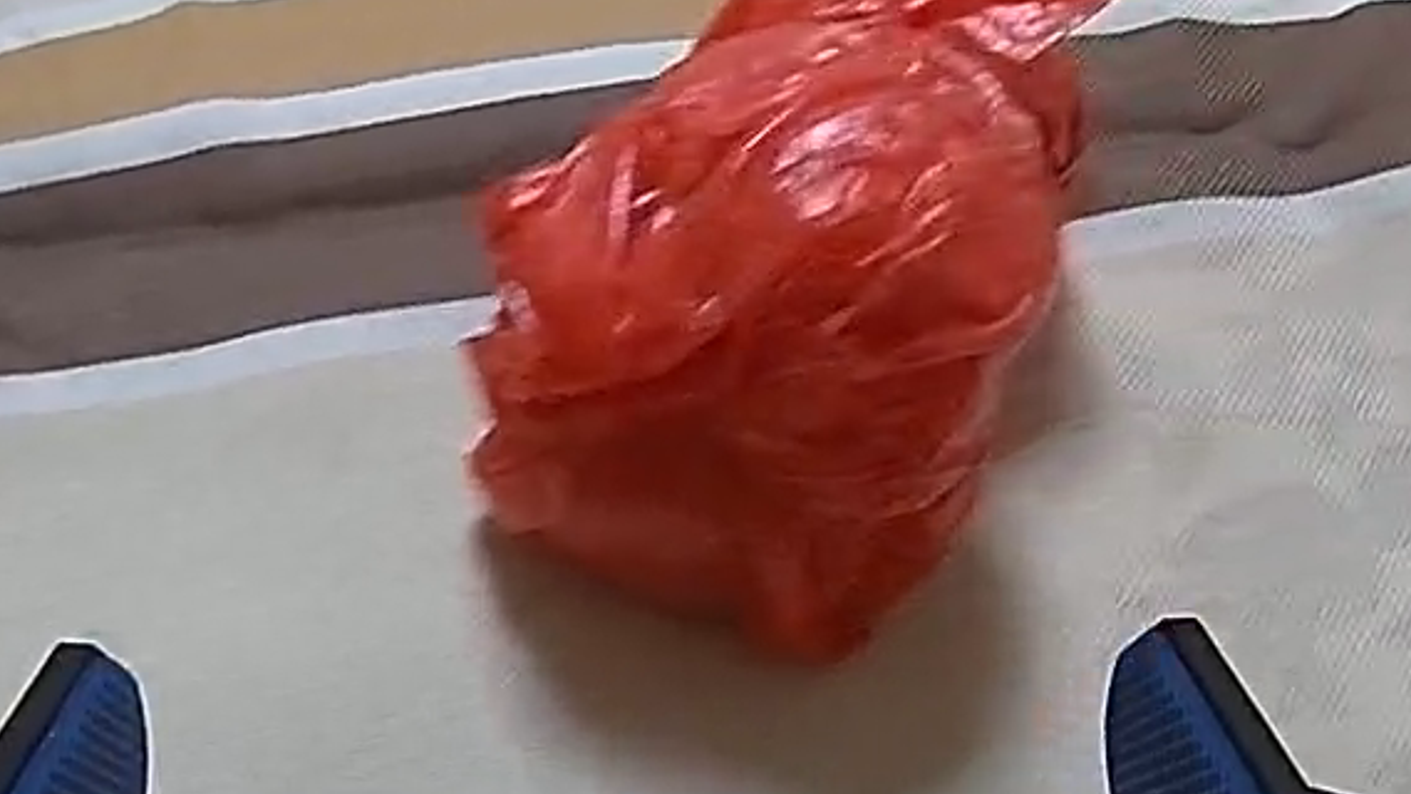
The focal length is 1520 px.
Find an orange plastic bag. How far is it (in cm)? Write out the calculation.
Location: (784, 289)
Opposite edges: (547, 159), (1032, 347)
Size in pixels = √((1032 - 547)² + (347 - 159)²) = 520 px
Physical size ≈ 4.2 cm
Distance from the camera = focal length · physical size / size in pixels = 1520 · 4.2 / 520 = 12.3 cm
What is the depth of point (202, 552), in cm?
14.3
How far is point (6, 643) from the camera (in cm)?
13.6
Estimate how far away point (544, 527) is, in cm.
13.1
